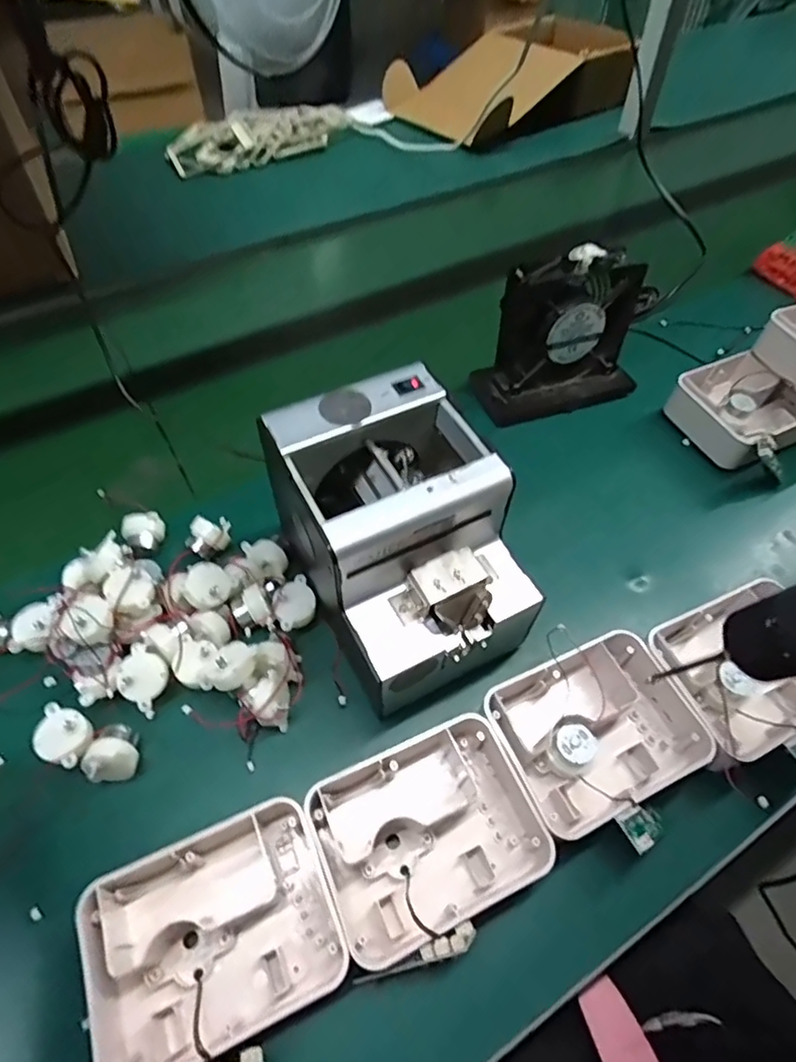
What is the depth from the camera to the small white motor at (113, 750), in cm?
38.2
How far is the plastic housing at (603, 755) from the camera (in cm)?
39.4
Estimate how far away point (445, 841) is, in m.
0.334
